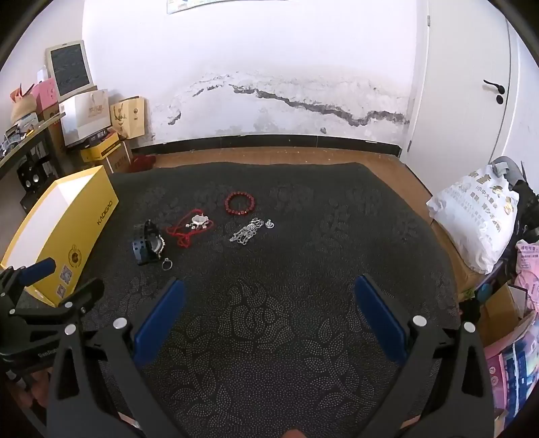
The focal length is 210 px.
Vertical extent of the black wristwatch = 61 mm
